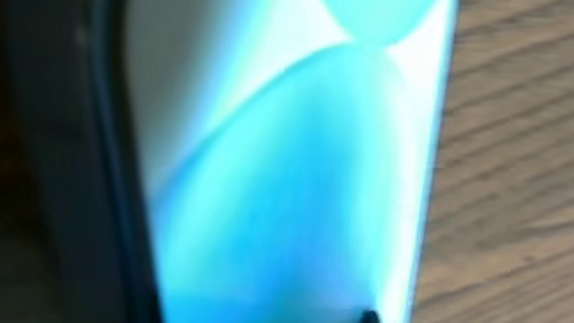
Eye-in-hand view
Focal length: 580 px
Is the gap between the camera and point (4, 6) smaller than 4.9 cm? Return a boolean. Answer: False
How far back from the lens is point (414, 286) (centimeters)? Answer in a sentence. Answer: Measured from the camera, point (414, 286) is 13.2 cm away.
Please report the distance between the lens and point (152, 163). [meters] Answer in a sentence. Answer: In this image, the depth of point (152, 163) is roughly 0.061 m.
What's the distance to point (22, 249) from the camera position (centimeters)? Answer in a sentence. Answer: In this image, the depth of point (22, 249) is roughly 8.0 cm.
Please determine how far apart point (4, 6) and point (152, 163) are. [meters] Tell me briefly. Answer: Straight-line distance, point (4, 6) to point (152, 163): 0.025 m.
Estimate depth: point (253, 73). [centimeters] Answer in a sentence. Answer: The z-distance from the camera to point (253, 73) is 6.4 cm.
